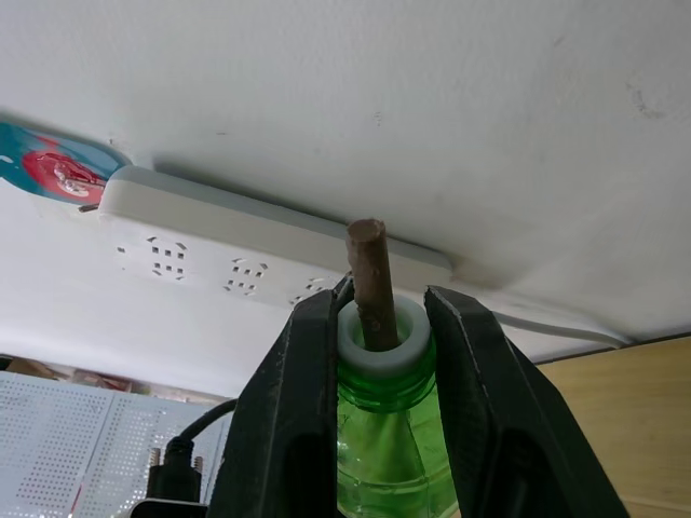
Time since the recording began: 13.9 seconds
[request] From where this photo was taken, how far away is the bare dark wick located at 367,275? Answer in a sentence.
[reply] I'd estimate 76mm.
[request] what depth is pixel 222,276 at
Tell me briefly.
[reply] 248mm or so.
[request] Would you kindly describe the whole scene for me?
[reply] Two dark gripper jaws are around a translucent green bottle with a pale collar and a brown rod sticking out of its top. Behind it, a white power strip lies along a pale wall, with a blue and red item at its left end. A black plug and a white perforated panel are at the lower left, and a wooden surface is at the right.
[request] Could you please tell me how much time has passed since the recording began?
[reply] 13.9 seconds
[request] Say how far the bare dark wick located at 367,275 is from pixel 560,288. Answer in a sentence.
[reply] It comes to 220mm.
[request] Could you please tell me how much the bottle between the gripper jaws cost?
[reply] I'm sorry, but I can't tell the bottle's price from a photo.
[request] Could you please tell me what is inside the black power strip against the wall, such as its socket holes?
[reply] The power strip is actually white, and it has groups of dark socket holes along its face.
